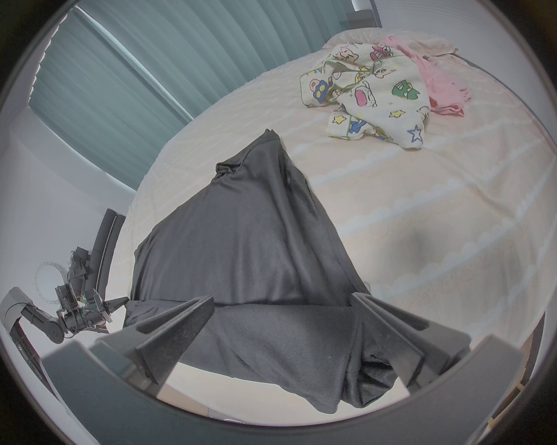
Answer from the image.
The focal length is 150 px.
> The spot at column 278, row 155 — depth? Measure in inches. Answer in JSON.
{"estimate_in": 8.5}
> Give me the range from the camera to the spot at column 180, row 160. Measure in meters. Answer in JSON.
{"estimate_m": 0.540}
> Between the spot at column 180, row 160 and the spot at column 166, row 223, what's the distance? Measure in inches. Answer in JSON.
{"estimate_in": 14.2}
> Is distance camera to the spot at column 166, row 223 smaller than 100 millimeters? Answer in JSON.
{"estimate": false}
